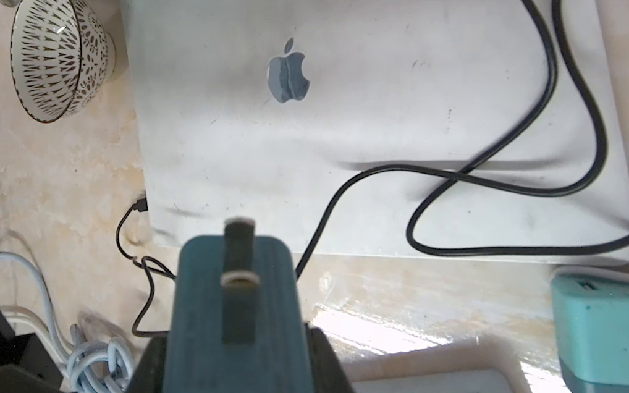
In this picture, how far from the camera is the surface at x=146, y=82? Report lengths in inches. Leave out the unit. 12.6
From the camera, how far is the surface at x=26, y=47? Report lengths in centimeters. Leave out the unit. 32.5
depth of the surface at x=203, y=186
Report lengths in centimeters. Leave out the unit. 30.8
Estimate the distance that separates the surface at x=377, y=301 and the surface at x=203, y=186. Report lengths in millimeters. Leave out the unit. 139
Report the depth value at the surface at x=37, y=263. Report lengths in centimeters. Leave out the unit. 46.7
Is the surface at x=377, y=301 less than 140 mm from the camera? No
